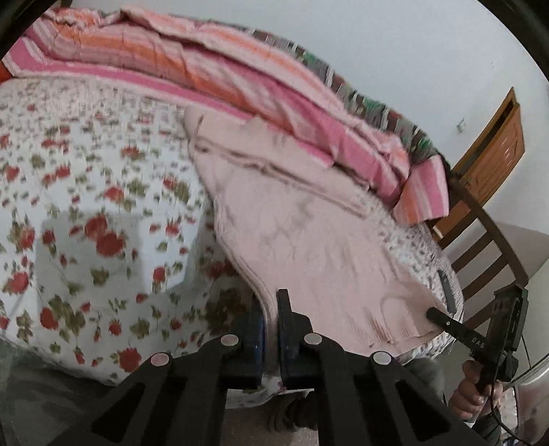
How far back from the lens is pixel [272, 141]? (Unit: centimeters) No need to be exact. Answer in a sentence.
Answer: Looking through the camera, pixel [272, 141] is about 47 cm away.
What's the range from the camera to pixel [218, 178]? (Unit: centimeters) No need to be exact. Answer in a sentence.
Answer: Along the camera's viewing axis, pixel [218, 178] is 26 cm out.
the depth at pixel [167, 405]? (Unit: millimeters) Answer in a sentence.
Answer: Measured from the camera, pixel [167, 405] is 46 mm away.
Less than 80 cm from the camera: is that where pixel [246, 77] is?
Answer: yes
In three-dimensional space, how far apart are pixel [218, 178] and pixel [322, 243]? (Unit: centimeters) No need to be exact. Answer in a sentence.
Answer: Measured point to point, pixel [218, 178] and pixel [322, 243] are 15 cm apart.
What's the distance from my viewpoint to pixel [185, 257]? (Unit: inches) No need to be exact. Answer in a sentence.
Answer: Measured from the camera, pixel [185, 257] is 7 in away.
